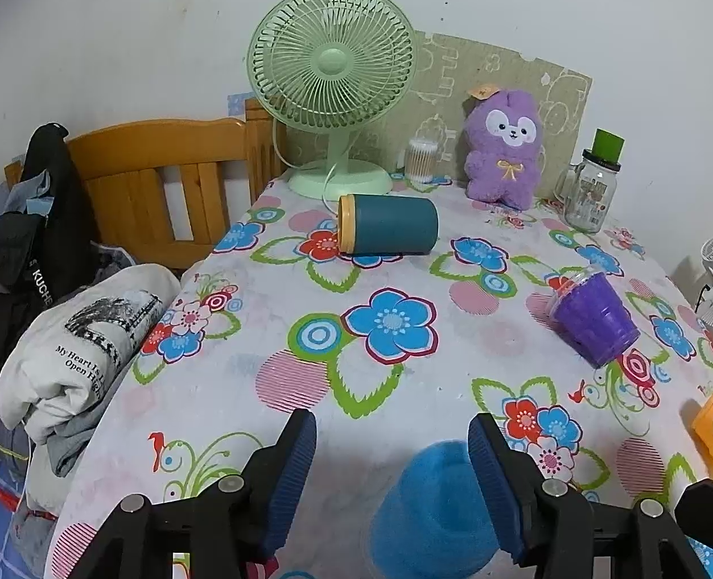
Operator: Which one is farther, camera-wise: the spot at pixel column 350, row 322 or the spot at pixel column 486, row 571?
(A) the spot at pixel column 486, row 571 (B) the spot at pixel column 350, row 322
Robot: (B) the spot at pixel column 350, row 322
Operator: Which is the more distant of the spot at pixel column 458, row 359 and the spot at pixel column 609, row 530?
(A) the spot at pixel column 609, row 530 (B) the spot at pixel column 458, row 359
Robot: (B) the spot at pixel column 458, row 359
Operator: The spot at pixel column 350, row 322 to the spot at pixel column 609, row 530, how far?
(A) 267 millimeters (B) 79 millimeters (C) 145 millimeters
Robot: (A) 267 millimeters
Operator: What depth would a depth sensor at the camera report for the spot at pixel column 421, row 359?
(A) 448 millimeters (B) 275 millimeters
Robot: (B) 275 millimeters
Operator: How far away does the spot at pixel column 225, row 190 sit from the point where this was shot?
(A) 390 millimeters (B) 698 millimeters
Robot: (B) 698 millimeters
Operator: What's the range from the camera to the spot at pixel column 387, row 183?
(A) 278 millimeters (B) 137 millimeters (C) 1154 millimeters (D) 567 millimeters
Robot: (D) 567 millimeters
